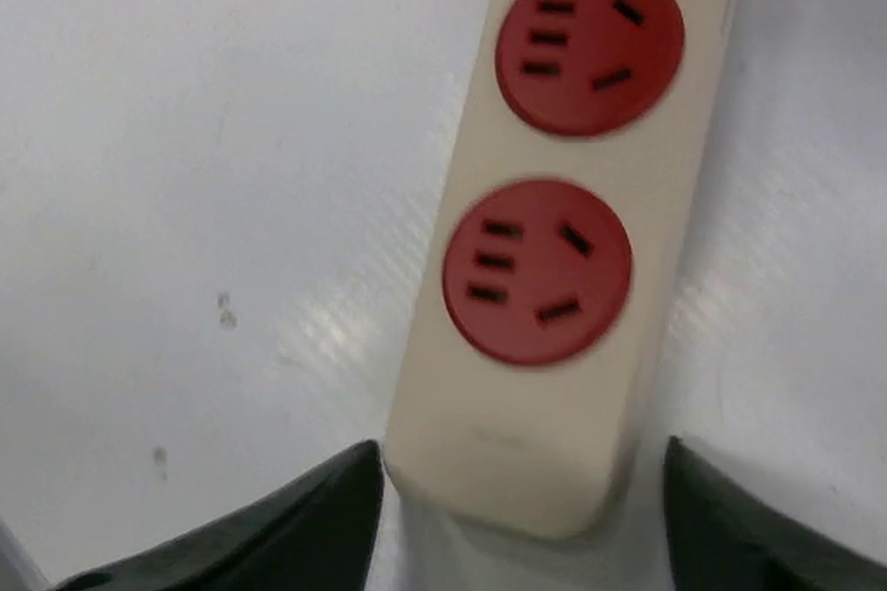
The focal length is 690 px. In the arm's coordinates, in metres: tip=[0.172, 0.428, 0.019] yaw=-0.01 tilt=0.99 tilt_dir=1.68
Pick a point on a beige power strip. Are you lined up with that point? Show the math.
Beige power strip: pixel (520, 448)
Going straight down, the gripper lands at: (519, 461)
Offset right in the picture ~ 0.005 m
Offset up in the picture ~ 0.003 m
Picture right, in the arm's axes = (cos(yaw), sin(yaw)) = (cos(-0.01), sin(-0.01)) = (1.000, -0.010)
Picture up, in the arm's axes = (-sin(yaw), cos(yaw)) = (0.010, 1.000)
Move = offset right * picture right + offset up * picture up = 0.005 * (1.000, -0.010) + 0.003 * (0.010, 1.000) = (0.005, 0.003) m
Target = tip + move = (0.172, 0.428) + (0.005, 0.003) = (0.177, 0.431) m
Length of the move = sqrt(0.005**2 + 0.003**2) = 0.006 m
Lined up (within 0.02 m)? 0.006 < 0.02, so yes
